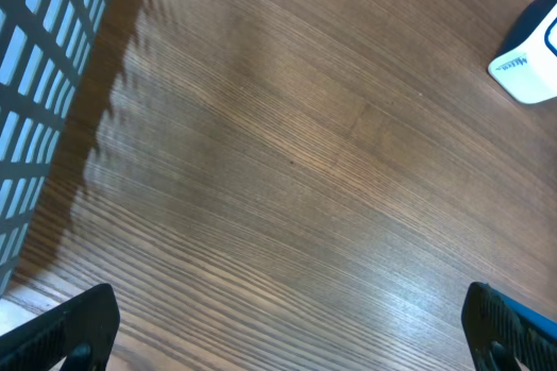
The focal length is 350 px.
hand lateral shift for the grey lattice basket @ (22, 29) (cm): left 12.3
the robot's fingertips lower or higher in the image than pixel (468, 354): higher
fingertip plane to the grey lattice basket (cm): 10.1
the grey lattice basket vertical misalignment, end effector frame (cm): up 6.6
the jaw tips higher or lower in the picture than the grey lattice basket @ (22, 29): lower
